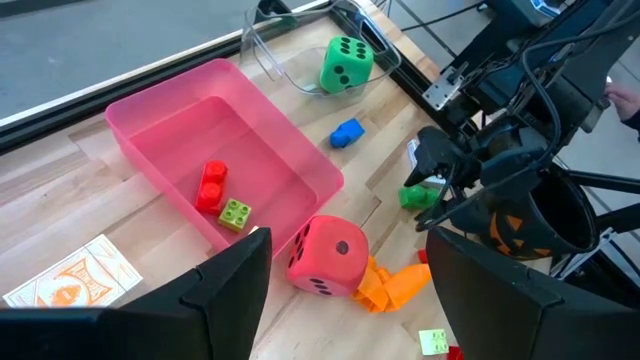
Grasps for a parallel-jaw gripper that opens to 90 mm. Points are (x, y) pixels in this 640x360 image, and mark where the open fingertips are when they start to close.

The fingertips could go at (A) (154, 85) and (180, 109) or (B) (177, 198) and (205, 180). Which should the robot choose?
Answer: A

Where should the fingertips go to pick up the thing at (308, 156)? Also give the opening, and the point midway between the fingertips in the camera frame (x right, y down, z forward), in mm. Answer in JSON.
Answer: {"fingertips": [[147, 198], [179, 180]], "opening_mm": 42, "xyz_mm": [-190, 8, 387]}

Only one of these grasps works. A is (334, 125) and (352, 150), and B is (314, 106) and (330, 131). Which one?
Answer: A

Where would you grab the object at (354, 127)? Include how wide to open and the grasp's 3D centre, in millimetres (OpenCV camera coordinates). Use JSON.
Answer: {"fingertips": [[333, 126], [352, 150]], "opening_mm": 55, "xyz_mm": [36, -79, 571]}

